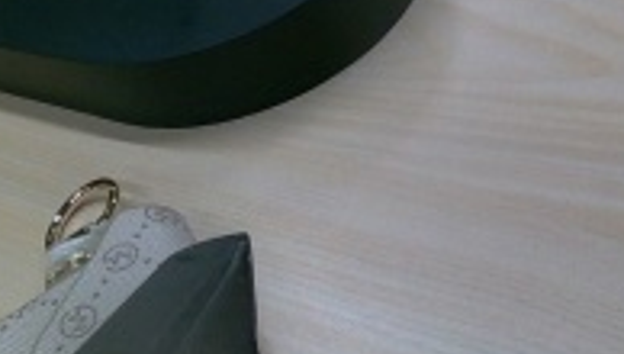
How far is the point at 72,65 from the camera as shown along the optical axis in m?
0.240

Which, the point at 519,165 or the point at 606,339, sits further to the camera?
the point at 519,165

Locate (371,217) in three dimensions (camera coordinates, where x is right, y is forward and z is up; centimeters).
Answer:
(1.7, 19.5, -1.1)

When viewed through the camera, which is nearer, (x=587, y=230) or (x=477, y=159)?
(x=587, y=230)

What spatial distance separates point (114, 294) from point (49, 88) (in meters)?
0.118

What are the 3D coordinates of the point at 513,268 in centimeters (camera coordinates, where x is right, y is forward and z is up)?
(5.0, 16.9, -2.3)

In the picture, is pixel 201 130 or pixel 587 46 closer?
pixel 587 46

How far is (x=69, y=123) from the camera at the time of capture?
26.8 centimetres

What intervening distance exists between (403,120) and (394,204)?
3.2cm

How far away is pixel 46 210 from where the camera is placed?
0.242 meters

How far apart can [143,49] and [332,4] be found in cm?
9.0

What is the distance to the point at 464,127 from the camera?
0.204 metres

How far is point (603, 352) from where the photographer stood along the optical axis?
0.148 meters

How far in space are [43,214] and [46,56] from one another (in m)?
0.051

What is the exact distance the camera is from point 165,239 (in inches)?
7.25

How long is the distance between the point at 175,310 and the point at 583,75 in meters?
0.160

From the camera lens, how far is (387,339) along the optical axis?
169 mm

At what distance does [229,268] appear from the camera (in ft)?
0.307

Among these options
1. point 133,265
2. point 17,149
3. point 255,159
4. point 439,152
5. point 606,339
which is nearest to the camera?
point 606,339

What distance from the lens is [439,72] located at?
22.2 centimetres

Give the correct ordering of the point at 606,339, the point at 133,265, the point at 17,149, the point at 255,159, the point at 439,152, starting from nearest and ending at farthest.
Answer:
the point at 606,339, the point at 133,265, the point at 439,152, the point at 255,159, the point at 17,149

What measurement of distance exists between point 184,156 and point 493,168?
0.332 ft

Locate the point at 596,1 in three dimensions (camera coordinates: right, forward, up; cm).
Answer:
(9.2, 21.9, 5.7)
